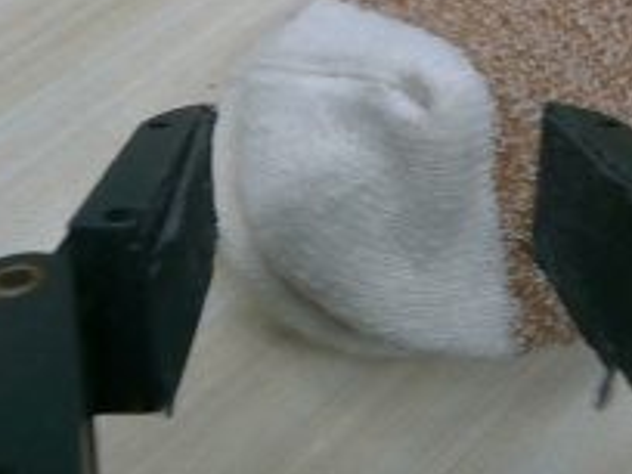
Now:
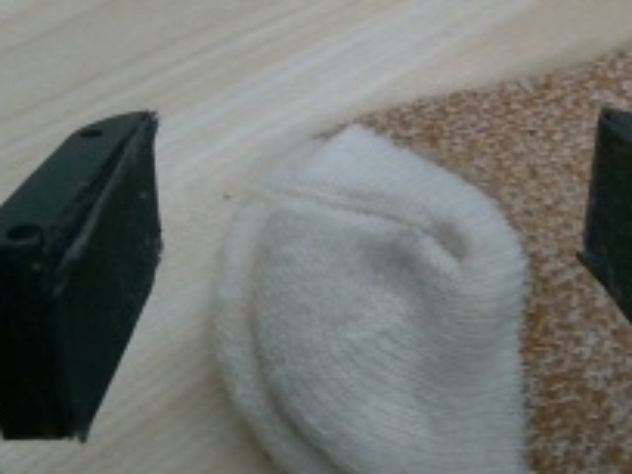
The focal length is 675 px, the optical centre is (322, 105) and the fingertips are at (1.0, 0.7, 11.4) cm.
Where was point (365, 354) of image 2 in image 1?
[346, 208]
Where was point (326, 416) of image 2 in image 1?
[315, 269]
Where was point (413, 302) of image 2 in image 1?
[387, 154]
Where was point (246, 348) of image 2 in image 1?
[235, 218]
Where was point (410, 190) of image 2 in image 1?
[375, 48]
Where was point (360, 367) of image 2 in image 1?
[343, 221]
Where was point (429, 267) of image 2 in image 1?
[398, 120]
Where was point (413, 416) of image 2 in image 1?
[397, 261]
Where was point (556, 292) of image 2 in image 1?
[527, 131]
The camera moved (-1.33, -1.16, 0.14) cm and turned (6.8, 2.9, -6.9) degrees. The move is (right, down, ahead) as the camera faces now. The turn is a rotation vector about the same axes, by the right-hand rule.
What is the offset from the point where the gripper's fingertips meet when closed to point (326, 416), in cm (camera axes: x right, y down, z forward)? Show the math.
Same point in image 1: (315, 269)
Lens distortion: small
Without the rotation = (315, 269) rotated by (-6.8, -2.9, 6.9) degrees = (255, 353)
Shift in x = 255 - 326 = -71 px
Pixels from centre = 255 - 322 = -67 px
Depth = (focal length × move right - pixels from centre × move ahead) / shift = (675 × (-1.33) - (-67) × 0.14) / (-71) = (-897.75 - (-9.38)) / (-71) = -888.37 / (-71) = 12.5 cm
Right of the camera = (x - centre x) × depth / focal length = (326 - 322) × 12.5 / 675 = 0.1 cm
Down from the camera = (y - centre y) × depth / focal length = (416 - 105) × 12.5 / 675 = 5.8 cm
Offset = (right, down, depth) - fingertips = (0.1, 5.8, 12.5) - (1.0, 0.7, 11.4) = (-0.9, 5.1, 1.1) cm
If I closed now, would that point be between the fingertips? no
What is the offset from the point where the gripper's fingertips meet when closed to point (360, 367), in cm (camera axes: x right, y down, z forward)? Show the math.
Same point in image 1: (343, 221)
Lens distortion: small
Without the rotation = (343, 221) rotated by (-6.8, -2.9, 6.9) degrees = (290, 305)
Shift in x = 290 - 360 = -70 px
Pixels from centre = 290 - 322 = -32 px
Depth = (focal length × move right - pixels from centre × move ahead) / shift = (675 × (-1.33) - (-32) × 0.14) / (-70) = (-897.75 - (-4.48)) / (-70) = -893.27 / (-70) = 12.8 cm
Right of the camera = (x - centre x) × depth / focal length = (360 - 322) × 12.8 / 675 = 0.7 cm
Down from the camera = (y - centre y) × depth / focal length = (367 - 105) × 12.8 / 675 = 5.0 cm
Offset = (right, down, depth) - fingertips = (0.7, 5.0, 12.8) - (1.0, 0.7, 11.4) = (-0.3, 4.3, 1.4) cm
If I closed now, would that point be between the fingertips? no
